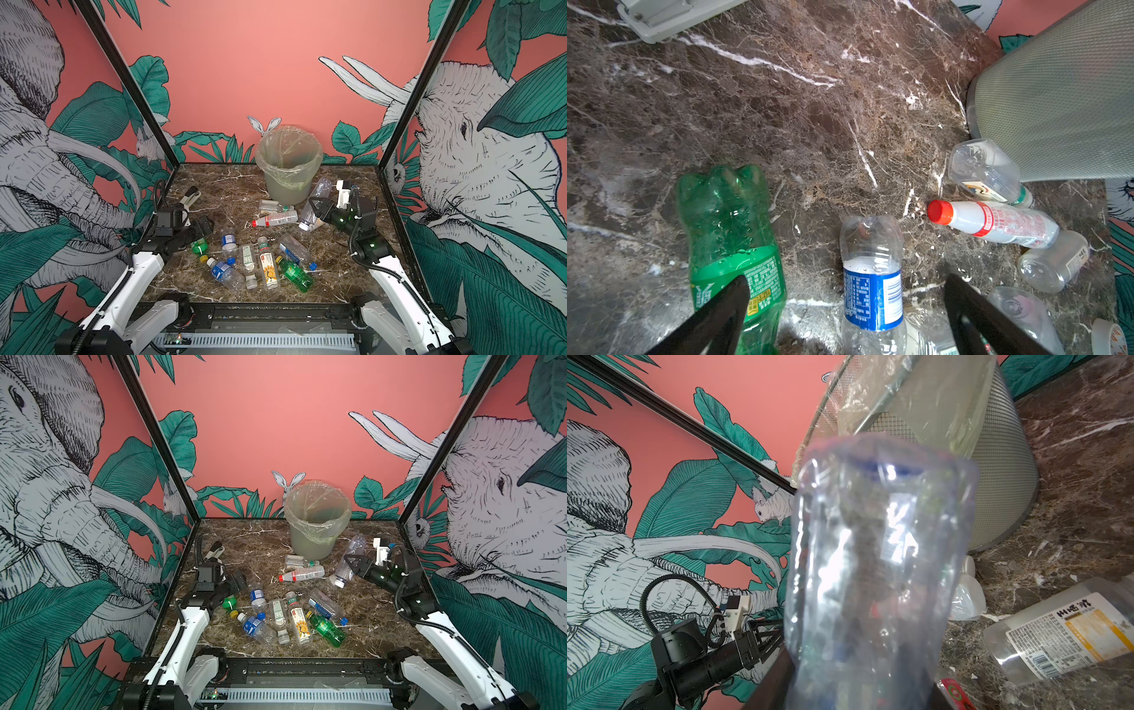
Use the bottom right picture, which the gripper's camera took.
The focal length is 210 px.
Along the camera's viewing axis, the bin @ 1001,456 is 0.245 m out.
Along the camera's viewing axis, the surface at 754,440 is 0.744 m out.
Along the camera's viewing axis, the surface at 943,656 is 0.318 m out.
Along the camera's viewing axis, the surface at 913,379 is 0.153 m out.
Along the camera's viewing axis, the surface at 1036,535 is 0.293 m out.
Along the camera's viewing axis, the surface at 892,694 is 0.065 m out.
